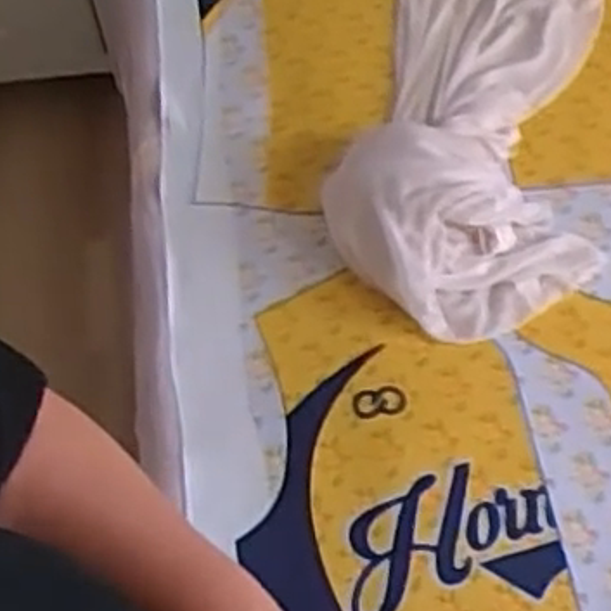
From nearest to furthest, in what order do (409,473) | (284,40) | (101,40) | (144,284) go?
(409,473) → (144,284) → (284,40) → (101,40)

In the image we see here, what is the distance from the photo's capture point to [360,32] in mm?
1072

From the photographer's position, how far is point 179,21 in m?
1.098

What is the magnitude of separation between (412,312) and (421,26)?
1.089 feet

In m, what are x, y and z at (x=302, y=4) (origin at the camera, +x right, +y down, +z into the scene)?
(-0.003, -0.314, 1.095)

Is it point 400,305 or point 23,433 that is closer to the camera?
point 23,433

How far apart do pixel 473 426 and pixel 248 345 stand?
205 mm

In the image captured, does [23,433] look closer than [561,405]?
Yes

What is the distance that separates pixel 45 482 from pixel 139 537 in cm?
4.1

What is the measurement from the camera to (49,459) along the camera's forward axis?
378 millimetres

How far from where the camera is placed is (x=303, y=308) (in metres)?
0.913

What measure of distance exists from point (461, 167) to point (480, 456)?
0.241 metres

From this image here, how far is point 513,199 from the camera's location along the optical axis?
90.2cm

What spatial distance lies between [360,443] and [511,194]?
251mm

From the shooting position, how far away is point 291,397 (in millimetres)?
884

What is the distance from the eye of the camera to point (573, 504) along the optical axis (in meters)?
0.810

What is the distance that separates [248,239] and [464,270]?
203 mm

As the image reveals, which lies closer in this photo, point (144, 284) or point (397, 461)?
point (397, 461)

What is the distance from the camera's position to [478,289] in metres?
0.885

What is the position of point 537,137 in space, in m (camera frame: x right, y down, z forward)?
(0.213, -0.154, 0.964)

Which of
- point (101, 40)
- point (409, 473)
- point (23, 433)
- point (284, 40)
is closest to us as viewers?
point (23, 433)

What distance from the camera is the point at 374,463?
83.4cm

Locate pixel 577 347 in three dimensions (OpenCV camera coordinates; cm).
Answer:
(22.5, 3.4, 87.4)
